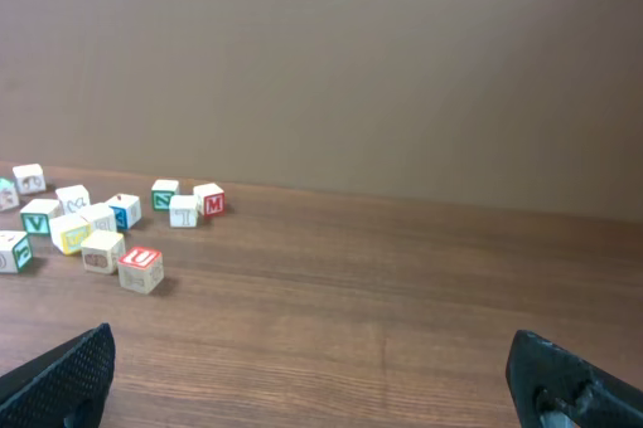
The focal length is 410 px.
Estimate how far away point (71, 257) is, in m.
0.426
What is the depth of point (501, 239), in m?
0.547
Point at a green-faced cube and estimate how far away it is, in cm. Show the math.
Location: (42, 209)
Edge pixels: (40, 199), (40, 234)
Span in the image = 234 − 199 = 35 px
True span ≈ 4.1 cm
Distance from the camera = focal length × true span ÷ span in the image = 410 × 4.1 ÷ 35 = 48.0 cm
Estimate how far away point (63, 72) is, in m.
0.575
